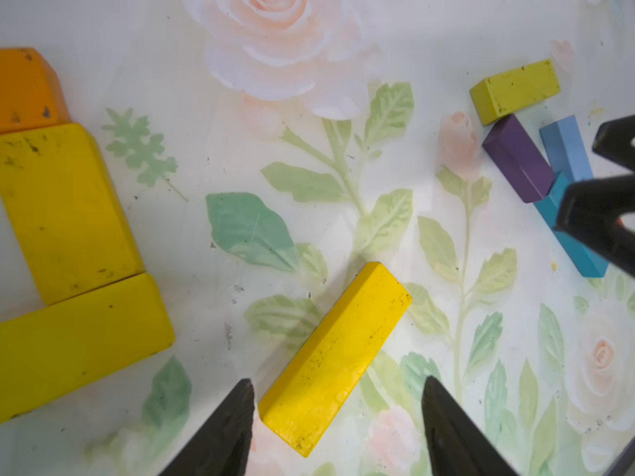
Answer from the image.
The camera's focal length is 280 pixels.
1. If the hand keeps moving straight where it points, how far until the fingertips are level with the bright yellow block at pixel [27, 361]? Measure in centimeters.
~0.5 cm
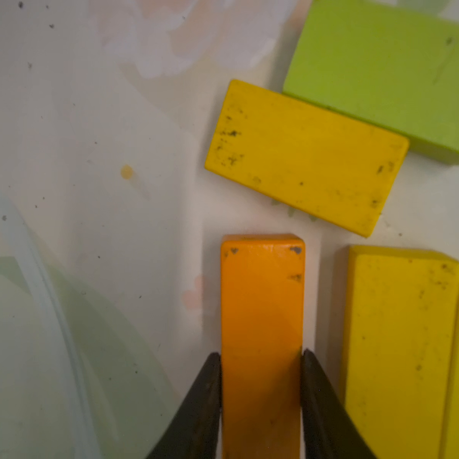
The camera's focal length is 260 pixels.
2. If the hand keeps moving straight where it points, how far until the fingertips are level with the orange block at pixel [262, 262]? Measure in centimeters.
~1.1 cm
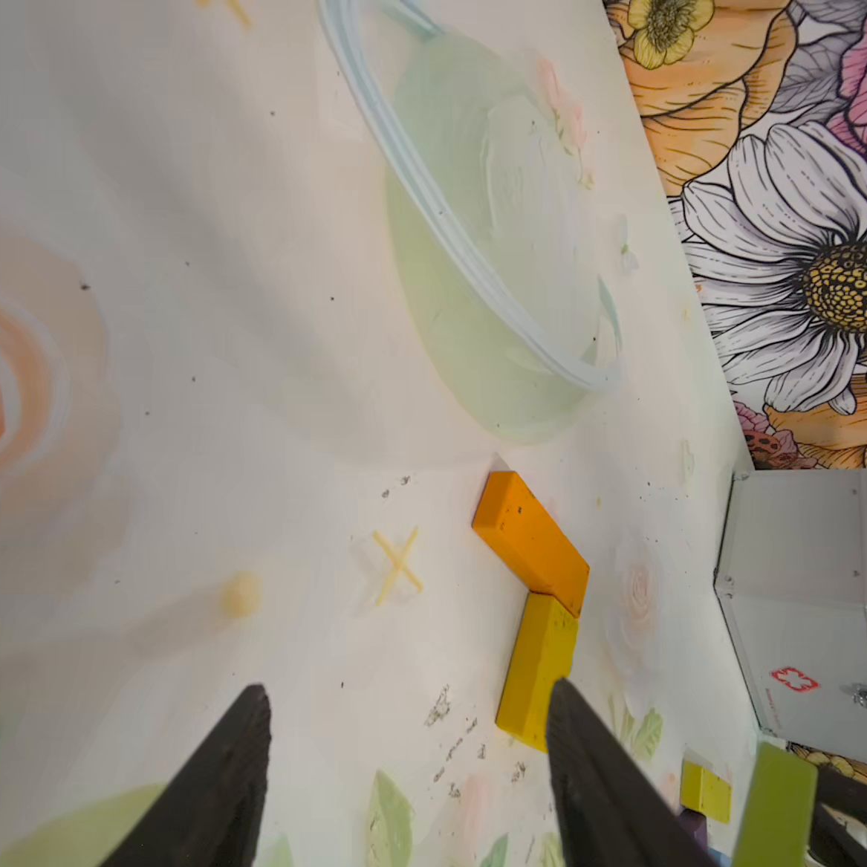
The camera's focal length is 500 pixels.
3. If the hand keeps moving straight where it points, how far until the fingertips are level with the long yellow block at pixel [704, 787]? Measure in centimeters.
~16.4 cm
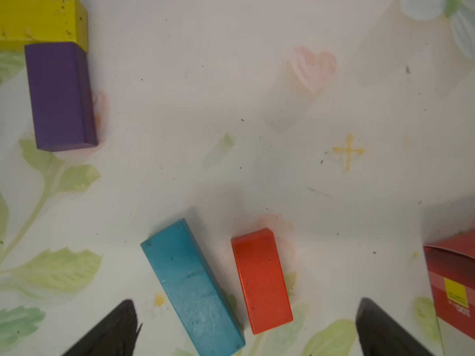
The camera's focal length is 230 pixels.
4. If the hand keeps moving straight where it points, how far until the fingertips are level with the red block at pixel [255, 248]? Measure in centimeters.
~5.7 cm
